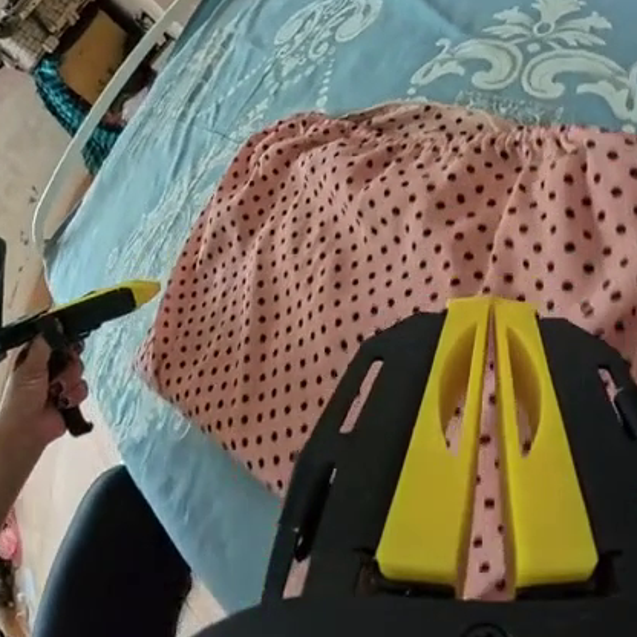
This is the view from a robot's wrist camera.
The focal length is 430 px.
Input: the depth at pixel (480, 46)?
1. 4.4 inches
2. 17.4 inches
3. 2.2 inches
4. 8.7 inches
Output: 2
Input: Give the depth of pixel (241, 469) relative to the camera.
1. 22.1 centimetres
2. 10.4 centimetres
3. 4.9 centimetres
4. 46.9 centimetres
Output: 4
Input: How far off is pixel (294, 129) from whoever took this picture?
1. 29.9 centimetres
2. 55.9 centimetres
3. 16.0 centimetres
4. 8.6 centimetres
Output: 2
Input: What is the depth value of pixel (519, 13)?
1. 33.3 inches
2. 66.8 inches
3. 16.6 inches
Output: 3
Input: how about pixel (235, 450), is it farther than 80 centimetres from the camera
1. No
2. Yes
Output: 1
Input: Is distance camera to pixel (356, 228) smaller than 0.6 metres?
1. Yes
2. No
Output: 1
